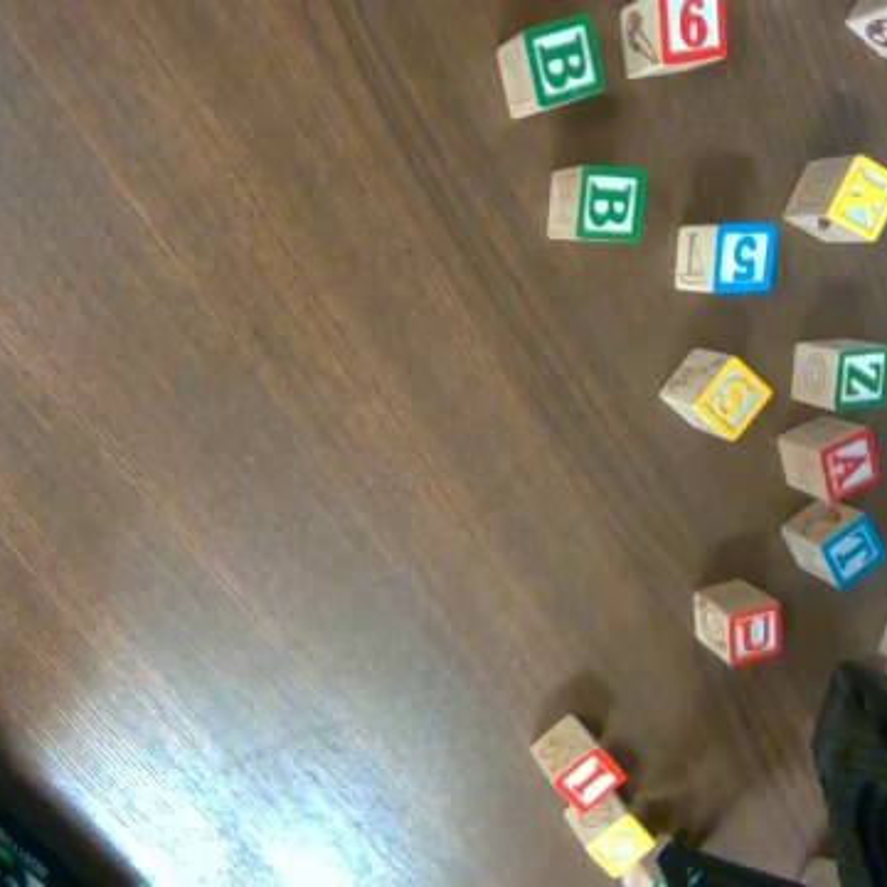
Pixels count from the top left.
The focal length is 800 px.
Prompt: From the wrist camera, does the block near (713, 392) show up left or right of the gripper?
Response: right

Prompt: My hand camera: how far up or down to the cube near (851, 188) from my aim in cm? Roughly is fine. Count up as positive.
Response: 2

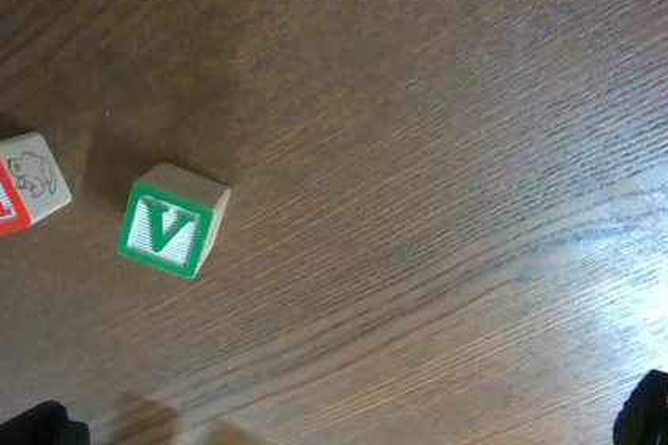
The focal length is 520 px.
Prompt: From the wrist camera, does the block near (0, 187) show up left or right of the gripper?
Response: left

